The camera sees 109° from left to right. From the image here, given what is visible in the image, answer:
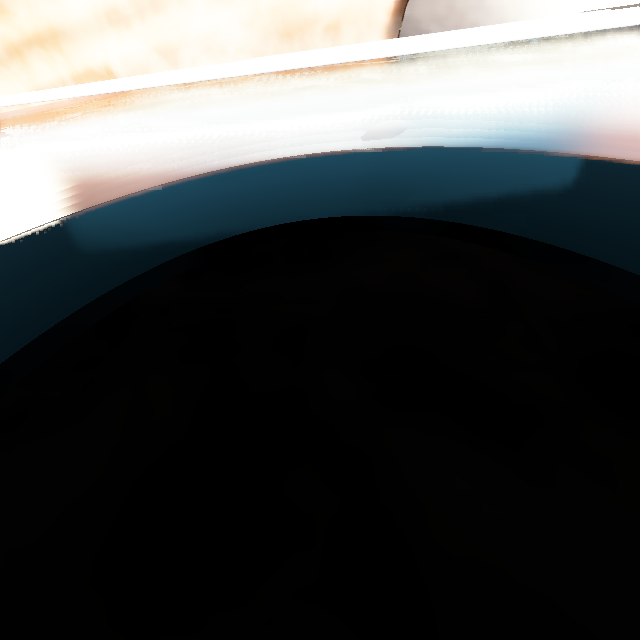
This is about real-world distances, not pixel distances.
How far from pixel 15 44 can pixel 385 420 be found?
1.683ft

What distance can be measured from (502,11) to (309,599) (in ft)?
1.244

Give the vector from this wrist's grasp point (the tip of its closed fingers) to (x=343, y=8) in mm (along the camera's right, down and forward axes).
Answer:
(12, -271, 82)

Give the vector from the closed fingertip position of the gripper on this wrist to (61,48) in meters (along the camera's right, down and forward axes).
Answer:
(-0.292, -0.275, 0.116)

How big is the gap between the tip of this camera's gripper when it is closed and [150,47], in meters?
0.348

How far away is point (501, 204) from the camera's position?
17 mm

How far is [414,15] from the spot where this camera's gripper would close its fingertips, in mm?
275

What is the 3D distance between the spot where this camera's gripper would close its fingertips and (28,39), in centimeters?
44.4

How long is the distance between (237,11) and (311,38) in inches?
2.89

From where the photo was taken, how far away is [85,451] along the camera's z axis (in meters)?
0.036

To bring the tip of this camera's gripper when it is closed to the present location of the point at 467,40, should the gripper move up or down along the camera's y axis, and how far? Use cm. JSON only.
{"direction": "up", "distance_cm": 1.7}

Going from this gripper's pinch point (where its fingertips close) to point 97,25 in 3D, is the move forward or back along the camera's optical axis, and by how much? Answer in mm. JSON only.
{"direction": "forward", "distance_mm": 102}

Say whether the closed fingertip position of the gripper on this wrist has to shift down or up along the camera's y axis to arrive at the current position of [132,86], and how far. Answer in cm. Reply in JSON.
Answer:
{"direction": "up", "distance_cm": 1.7}

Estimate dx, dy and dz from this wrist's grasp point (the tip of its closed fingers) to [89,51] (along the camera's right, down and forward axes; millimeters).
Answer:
(-262, -272, 116)

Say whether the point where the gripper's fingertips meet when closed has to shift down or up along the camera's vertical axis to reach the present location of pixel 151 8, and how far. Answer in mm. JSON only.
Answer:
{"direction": "up", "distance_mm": 283}

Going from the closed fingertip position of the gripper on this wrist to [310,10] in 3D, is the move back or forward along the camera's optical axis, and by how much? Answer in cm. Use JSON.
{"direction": "forward", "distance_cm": 8.4}

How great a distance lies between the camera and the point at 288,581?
0.025 m

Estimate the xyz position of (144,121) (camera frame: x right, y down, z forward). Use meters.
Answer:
(-0.027, -0.030, 0.034)

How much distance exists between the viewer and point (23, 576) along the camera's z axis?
2.7 centimetres

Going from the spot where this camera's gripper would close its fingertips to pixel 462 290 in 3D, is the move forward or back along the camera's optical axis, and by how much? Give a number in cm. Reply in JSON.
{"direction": "back", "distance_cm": 7.8}
